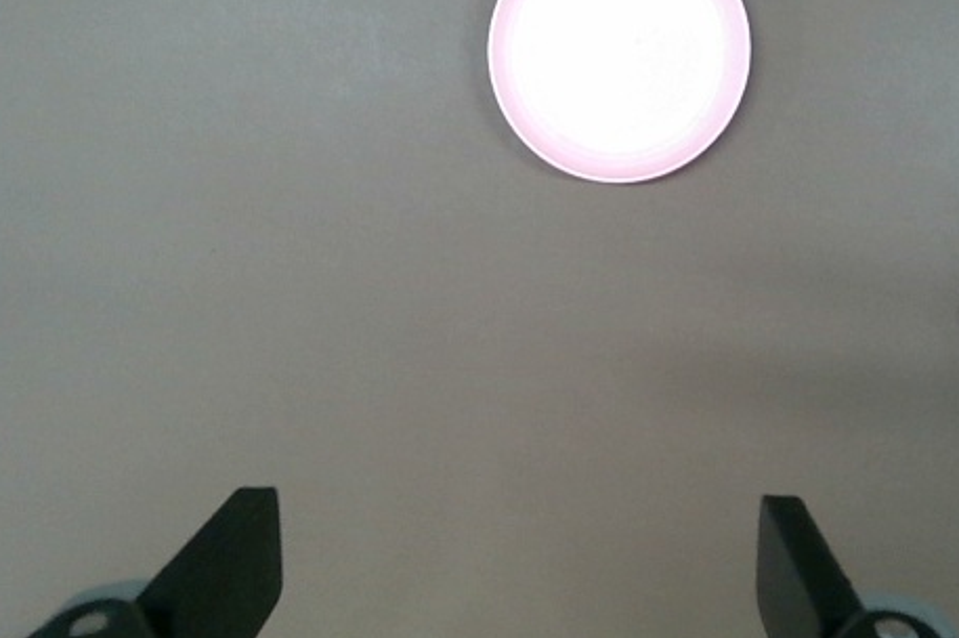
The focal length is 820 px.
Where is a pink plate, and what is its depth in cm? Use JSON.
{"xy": [617, 28], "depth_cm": 63.0}
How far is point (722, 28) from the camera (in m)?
0.62
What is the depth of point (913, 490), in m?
0.67
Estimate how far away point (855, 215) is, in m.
0.65
